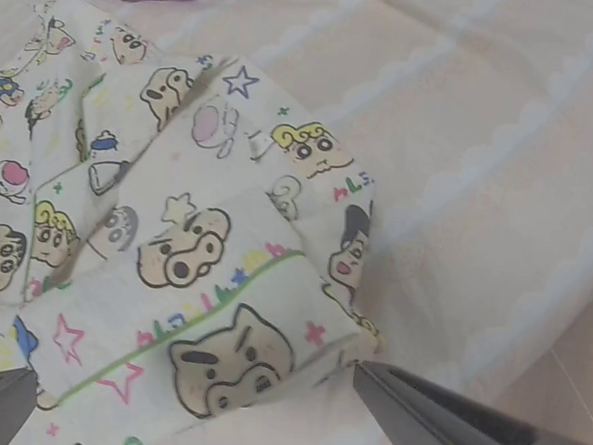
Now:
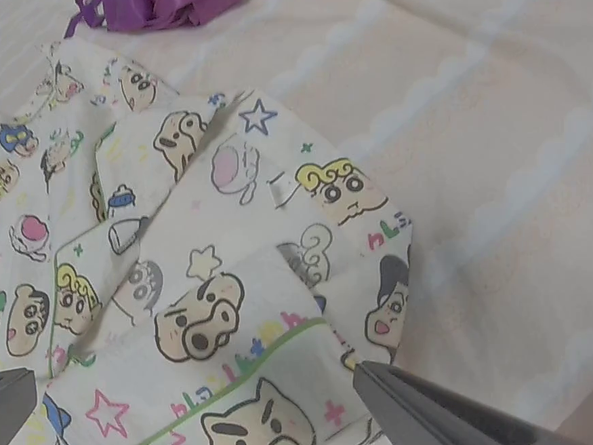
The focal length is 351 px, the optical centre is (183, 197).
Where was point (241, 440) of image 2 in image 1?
[211, 369]
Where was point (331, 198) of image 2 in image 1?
[302, 155]
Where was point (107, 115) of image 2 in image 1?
[96, 69]
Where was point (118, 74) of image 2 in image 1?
[110, 33]
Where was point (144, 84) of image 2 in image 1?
[135, 43]
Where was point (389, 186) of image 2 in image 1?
[355, 149]
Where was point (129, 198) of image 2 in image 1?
[112, 143]
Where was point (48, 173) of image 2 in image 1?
[32, 121]
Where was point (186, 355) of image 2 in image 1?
[166, 281]
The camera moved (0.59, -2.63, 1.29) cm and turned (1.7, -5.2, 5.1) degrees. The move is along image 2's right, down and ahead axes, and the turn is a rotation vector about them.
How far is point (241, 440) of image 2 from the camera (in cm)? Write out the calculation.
Match in image 1: (211, 369)
Lens distortion: too large to triangulate
Depth by eye ≈ 12.4 cm
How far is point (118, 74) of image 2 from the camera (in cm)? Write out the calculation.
Match in image 1: (110, 33)
Lens distortion: too large to triangulate
Depth by eye ≈ 28.6 cm
